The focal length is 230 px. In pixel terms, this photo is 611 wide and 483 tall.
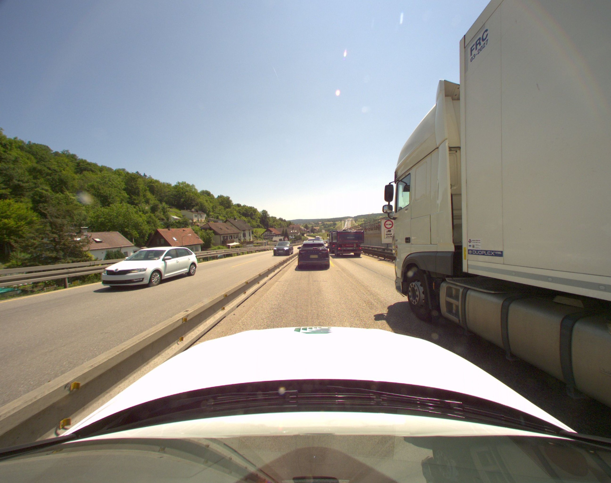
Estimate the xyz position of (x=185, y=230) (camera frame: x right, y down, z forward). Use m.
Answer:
(-34.43, -2.73, 63.28)

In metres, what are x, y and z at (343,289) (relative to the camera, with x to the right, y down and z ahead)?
(1.07, 1.52, 7.18)

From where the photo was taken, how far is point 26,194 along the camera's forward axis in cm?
5149

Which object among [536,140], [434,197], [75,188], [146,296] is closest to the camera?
[536,140]

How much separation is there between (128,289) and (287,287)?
567 cm

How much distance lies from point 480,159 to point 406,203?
265 centimetres

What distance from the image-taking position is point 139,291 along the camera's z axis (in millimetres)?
7540

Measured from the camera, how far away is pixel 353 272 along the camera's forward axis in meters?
11.2

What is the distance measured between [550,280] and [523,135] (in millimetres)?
1244

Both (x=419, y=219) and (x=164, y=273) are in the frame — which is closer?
(x=419, y=219)

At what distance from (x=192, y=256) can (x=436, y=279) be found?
11.0m

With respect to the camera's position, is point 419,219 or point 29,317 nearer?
point 419,219

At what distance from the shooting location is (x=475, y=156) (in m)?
2.62

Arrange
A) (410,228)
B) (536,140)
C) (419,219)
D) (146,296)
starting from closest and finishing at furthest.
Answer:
(536,140)
(419,219)
(410,228)
(146,296)

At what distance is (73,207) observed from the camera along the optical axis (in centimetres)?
5276

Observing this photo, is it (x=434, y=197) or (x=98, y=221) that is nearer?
(x=434, y=197)

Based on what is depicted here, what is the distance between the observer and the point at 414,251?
4340 mm

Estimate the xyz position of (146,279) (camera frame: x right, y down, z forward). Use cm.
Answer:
(-623, 147, 873)

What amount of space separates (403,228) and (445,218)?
156 centimetres

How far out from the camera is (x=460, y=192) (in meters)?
3.00

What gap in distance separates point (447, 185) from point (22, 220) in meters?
60.7

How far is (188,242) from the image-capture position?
6011 cm

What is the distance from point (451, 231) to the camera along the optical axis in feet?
10.3
